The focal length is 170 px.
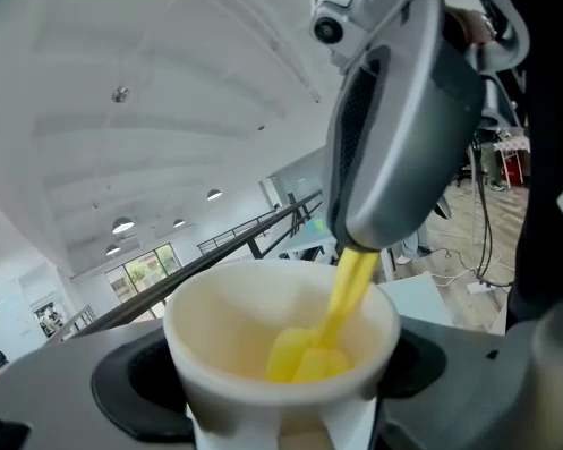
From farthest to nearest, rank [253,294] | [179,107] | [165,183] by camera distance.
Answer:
[165,183] > [179,107] > [253,294]

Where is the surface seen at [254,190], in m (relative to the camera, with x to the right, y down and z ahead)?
(-0.920, -1.160, 5.683)

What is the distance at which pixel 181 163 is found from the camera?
4.379 meters

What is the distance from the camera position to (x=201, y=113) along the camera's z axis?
10.042 feet

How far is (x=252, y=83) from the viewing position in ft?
9.379

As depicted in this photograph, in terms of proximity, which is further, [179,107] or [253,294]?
[179,107]

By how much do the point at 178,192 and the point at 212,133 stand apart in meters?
3.158

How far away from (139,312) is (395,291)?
91.3 cm

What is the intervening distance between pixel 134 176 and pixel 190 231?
3.500 meters

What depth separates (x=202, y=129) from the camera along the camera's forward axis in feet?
11.775

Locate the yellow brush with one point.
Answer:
[310, 354]

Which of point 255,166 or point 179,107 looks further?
point 255,166

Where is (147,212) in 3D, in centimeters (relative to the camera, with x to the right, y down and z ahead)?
(-473.6, -48.4, 511.4)

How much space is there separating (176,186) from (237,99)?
371.4 cm

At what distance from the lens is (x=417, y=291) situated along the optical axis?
35.9cm

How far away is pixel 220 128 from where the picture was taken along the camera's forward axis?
393.6cm

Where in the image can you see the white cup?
(233, 419)

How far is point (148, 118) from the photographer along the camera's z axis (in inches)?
92.28

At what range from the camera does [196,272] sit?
0.798 metres
